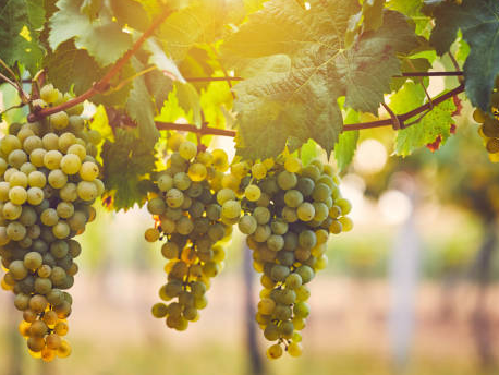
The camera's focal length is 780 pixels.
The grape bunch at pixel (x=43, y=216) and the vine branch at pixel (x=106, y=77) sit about five inches from each other.
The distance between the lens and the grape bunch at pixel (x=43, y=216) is twenty-three inches.
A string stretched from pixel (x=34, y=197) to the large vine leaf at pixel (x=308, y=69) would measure nine inches.
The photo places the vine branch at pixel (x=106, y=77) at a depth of twenty-one inches.
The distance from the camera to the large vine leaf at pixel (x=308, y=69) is twenty-three inches.
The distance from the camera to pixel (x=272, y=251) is twenty-five inches.
